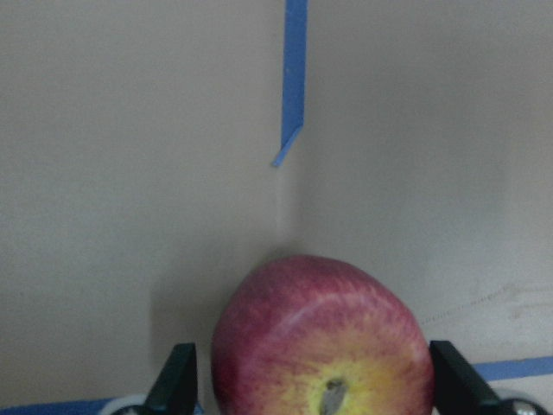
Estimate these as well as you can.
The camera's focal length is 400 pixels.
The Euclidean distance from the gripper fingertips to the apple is 1.7 inches.
